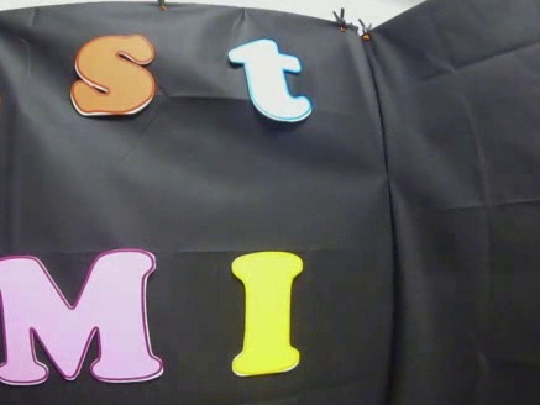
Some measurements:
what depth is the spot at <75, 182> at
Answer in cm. 78.6 cm
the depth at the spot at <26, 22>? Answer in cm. 82.4 cm
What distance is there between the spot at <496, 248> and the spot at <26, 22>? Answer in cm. 130.8 cm
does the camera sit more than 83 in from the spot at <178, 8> No
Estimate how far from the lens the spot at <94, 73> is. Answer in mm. 871 mm
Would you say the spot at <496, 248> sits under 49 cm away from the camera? No
